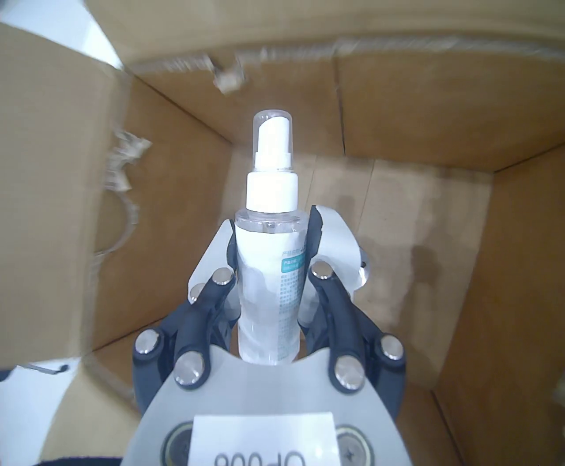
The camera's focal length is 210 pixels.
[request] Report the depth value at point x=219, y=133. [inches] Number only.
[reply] 9.6
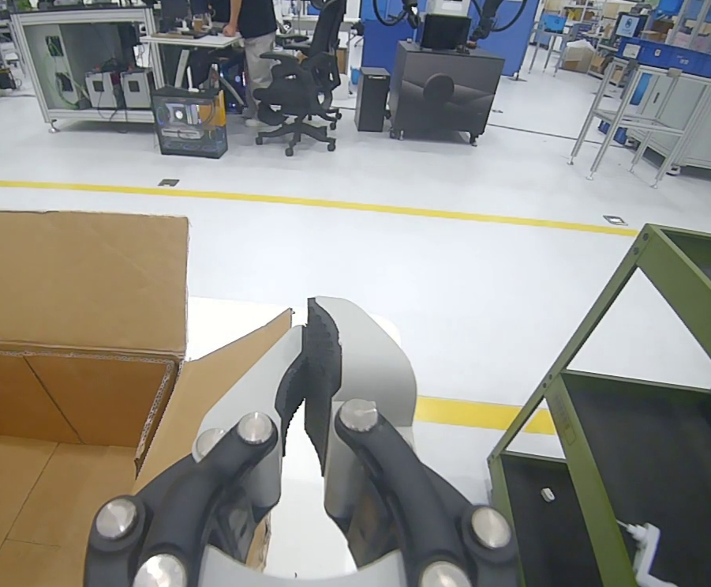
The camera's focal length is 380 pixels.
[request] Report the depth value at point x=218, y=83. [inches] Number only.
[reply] 123.0
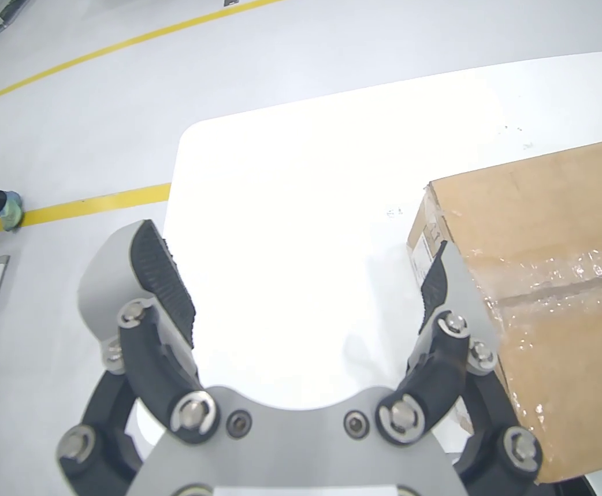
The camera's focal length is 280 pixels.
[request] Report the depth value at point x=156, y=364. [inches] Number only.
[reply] 2.8
